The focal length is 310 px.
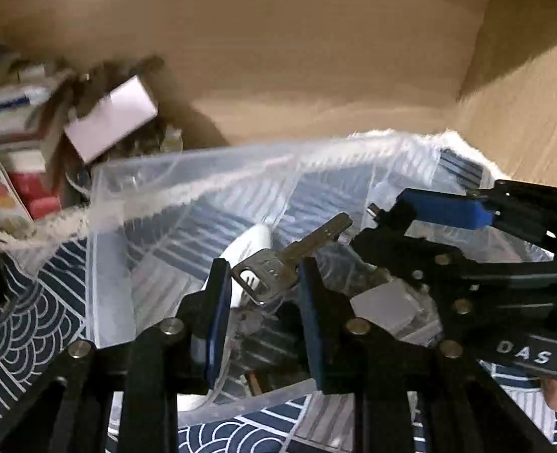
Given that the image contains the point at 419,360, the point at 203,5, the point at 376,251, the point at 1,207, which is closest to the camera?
the point at 419,360

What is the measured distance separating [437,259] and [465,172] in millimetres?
293

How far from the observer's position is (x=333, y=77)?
313 millimetres

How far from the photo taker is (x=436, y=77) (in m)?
0.355

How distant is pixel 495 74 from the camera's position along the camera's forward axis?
0.313 metres

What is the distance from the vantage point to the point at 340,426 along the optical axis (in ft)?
0.523

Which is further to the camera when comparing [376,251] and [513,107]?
[513,107]

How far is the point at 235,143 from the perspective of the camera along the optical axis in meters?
0.337

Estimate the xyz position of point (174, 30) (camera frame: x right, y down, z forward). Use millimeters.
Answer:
(-91, -170, 220)

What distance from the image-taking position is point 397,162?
0.337 m

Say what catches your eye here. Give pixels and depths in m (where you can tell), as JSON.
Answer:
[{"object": "blue patterned cloth", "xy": [29, 318], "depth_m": 0.159}, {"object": "clear plastic bin", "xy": [125, 187]}, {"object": "silver key", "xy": [291, 255]}, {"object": "wooden table", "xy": [523, 126], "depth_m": 0.298}]

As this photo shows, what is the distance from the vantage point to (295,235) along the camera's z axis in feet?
0.843

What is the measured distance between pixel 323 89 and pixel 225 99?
112 mm

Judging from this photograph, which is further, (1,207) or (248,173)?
(248,173)

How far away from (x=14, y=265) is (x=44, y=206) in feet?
0.195

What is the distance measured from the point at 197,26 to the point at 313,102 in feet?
0.517

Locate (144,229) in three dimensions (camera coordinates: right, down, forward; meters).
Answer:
(-0.104, 0.004, 0.227)

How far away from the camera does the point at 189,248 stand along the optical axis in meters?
0.232
